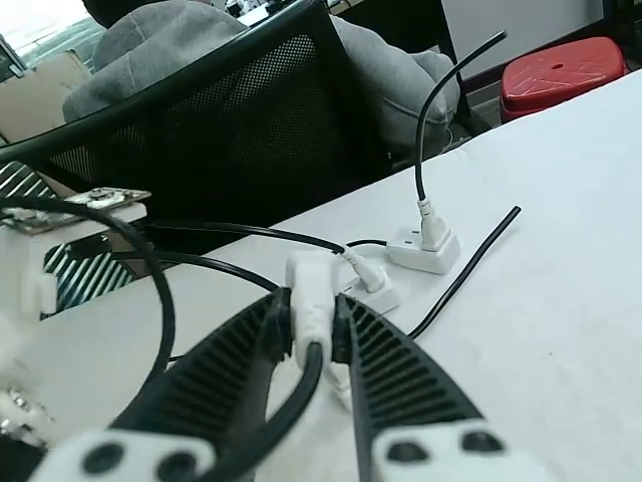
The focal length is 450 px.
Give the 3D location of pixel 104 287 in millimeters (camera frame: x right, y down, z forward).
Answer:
(-462, 118, 1005)

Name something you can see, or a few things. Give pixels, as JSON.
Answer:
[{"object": "plug", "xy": [309, 276]}]

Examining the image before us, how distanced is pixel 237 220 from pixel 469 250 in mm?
413

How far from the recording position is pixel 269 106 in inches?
22.42

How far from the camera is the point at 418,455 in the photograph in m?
0.075

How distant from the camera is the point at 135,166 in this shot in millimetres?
608

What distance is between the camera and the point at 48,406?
1.432 ft

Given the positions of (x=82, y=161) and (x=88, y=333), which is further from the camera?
(x=82, y=161)

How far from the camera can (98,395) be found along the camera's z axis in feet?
1.357

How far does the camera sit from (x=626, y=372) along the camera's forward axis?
0.230 metres

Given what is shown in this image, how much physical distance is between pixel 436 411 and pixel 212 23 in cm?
57.6

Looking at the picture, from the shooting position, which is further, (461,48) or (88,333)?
(461,48)

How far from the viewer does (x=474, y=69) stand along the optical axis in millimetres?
1891

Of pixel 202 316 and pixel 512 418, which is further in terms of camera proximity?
pixel 202 316

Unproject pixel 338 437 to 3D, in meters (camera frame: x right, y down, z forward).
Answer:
(0.014, 0.122, 0.274)

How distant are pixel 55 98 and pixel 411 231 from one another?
99.6cm

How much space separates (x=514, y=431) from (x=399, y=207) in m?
0.228

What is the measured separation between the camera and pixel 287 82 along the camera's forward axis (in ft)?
1.819
